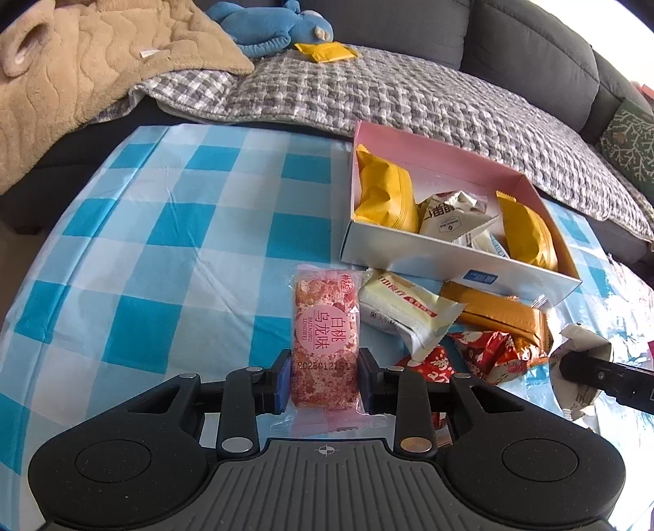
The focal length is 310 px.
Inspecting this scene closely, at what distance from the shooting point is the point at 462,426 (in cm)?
7.3

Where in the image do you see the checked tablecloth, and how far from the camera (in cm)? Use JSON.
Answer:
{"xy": [164, 229], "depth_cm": 24.8}

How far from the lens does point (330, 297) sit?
5.92 inches

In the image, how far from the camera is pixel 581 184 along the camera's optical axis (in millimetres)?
423

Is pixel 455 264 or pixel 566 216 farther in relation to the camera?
pixel 566 216

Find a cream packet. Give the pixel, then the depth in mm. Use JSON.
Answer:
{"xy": [404, 311], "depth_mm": 220}

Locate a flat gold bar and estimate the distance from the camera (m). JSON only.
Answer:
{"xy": [498, 315], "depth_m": 0.220}

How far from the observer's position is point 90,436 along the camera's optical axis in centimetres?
5.1

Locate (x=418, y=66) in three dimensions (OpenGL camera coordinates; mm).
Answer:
(223, 532, -590)

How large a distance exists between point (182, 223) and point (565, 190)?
1.998ft

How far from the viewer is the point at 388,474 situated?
51 mm

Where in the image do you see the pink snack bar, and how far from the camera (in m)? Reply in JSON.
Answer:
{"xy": [325, 326], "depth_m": 0.144}

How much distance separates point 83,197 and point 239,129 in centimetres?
22.2

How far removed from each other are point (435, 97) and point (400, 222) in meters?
0.32

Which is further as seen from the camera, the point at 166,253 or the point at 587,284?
the point at 587,284

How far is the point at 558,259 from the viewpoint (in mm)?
269

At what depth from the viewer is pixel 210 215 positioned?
266 mm

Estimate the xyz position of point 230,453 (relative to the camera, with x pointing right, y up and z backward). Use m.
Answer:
(-0.021, -0.038, -0.058)

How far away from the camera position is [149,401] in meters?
0.07

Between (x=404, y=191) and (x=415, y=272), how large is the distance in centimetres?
7.2

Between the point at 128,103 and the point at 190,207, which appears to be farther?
the point at 128,103
